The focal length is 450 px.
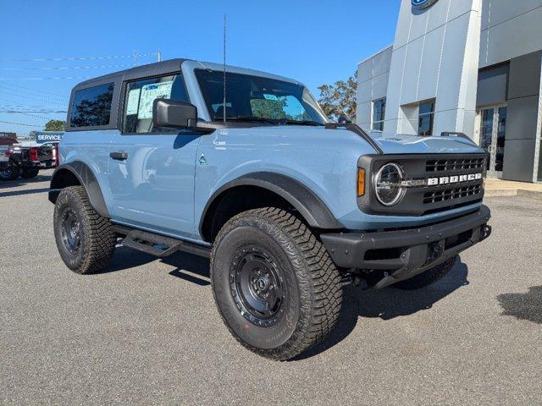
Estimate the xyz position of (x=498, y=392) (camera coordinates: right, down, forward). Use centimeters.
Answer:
(128, 107, 254)

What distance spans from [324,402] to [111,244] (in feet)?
9.61

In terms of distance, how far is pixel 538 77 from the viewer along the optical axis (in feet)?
43.8

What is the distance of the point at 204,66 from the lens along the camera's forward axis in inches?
149

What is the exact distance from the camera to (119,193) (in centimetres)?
418

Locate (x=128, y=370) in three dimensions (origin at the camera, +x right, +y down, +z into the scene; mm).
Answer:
(-883, 1035, 2787)

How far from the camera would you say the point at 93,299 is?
4.03 metres

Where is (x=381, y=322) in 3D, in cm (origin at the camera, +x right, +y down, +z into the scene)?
(87, 94, 355)

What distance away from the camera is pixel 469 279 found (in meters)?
4.69

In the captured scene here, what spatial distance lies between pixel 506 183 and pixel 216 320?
41.7 feet

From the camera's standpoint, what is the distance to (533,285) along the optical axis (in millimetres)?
4496

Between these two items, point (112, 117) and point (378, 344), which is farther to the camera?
point (112, 117)

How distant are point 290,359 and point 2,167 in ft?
58.6

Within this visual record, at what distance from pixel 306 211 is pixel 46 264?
395 centimetres

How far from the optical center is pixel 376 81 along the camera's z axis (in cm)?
2231

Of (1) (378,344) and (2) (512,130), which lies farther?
(2) (512,130)

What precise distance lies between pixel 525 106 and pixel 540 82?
2.89ft

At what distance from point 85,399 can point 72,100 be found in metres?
3.70

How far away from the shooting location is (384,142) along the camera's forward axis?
270cm

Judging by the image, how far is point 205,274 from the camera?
4770 millimetres

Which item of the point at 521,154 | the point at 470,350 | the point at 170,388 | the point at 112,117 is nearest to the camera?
the point at 170,388

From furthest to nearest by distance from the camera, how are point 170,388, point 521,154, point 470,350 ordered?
point 521,154
point 470,350
point 170,388

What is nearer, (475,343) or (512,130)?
(475,343)
